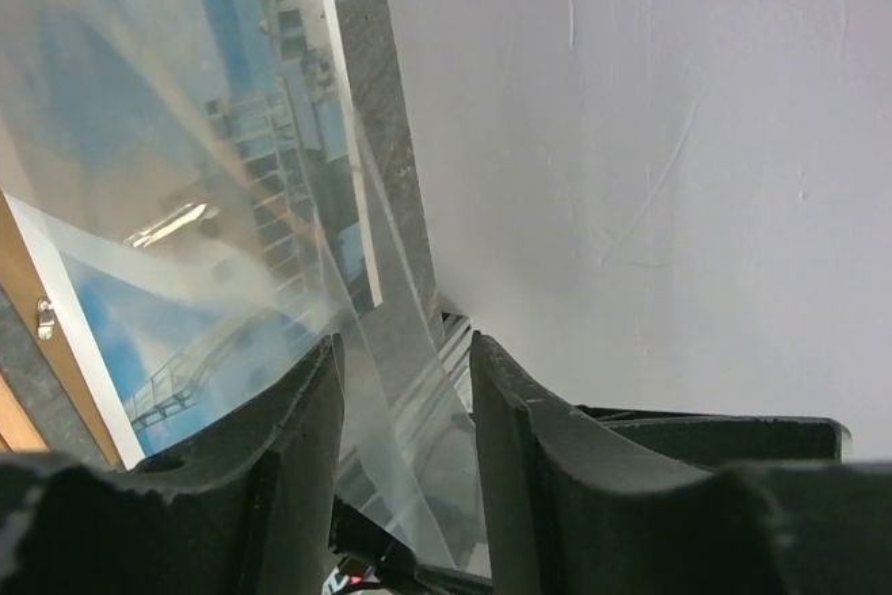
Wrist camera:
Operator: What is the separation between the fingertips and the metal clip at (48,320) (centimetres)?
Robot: 27.9 cm
